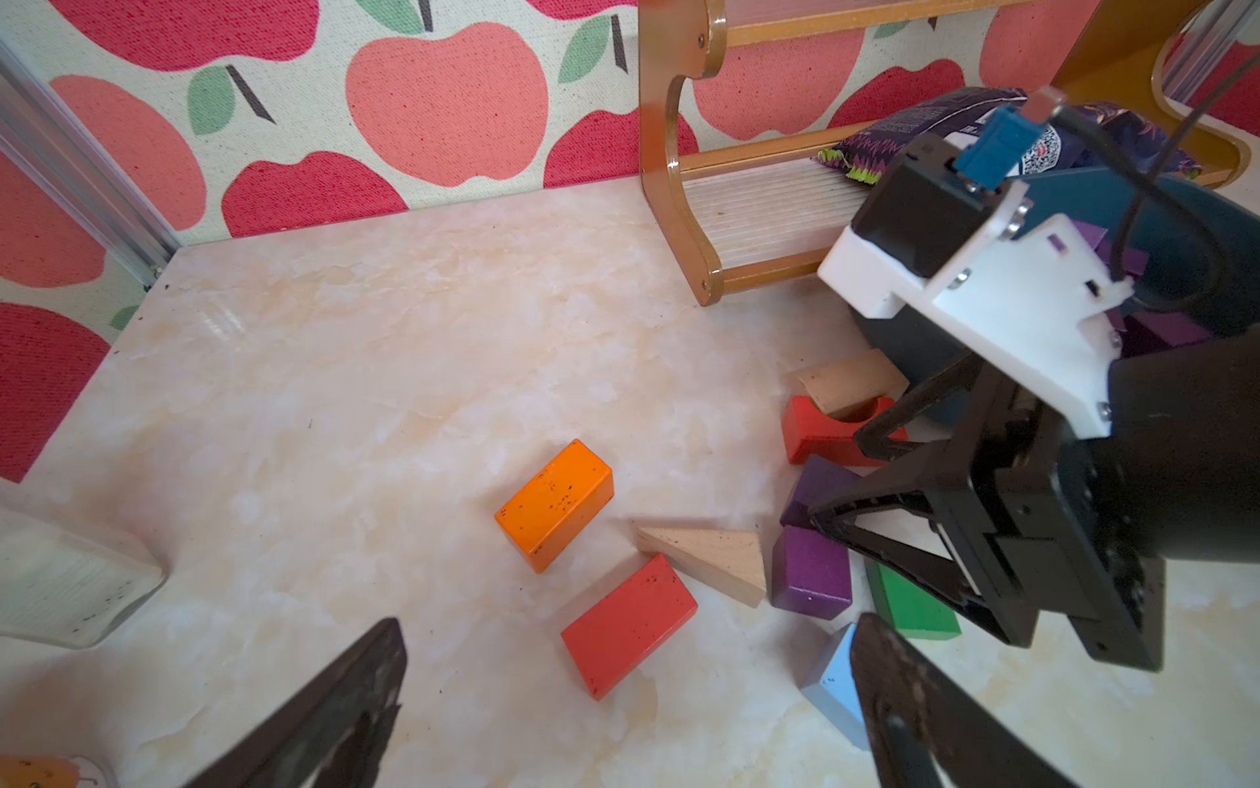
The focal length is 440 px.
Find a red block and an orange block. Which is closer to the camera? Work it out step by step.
Red block: at (626, 623), depth ≈ 20.5 cm
Orange block: at (556, 504), depth ≈ 22.7 cm
Depths: 20.5 < 22.7
Closer: red block
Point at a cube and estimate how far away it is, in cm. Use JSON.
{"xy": [811, 572], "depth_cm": 20.0}
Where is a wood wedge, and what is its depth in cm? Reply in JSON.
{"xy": [710, 564], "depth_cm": 20.7}
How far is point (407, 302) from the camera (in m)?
0.370
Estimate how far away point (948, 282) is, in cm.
13.1
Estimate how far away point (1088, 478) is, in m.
0.121
